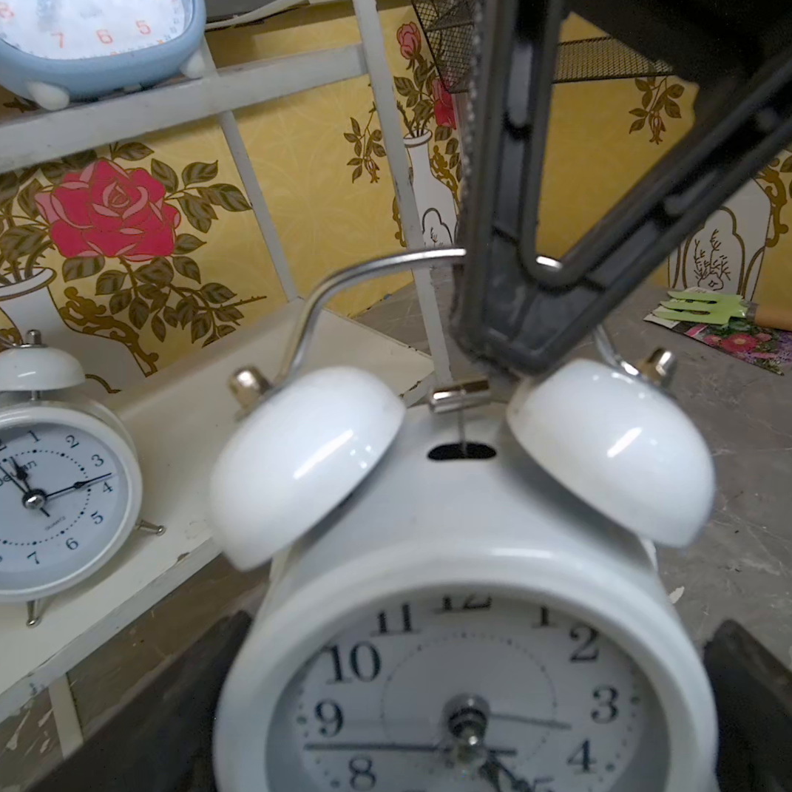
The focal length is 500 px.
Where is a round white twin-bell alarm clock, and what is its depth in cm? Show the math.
Location: (466, 673)
Edge pixels: (220, 539), (696, 534)
Span in pixels = √((696 - 220)² + (539 - 534)²) = 476 px
Actual span ≈ 6.7 cm
Depth = focal length × actual span / span in pixels = 500 × 6.7 / 476 = 7.0 cm
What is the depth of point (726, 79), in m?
0.078
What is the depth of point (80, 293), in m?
0.557
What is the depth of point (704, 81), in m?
0.081
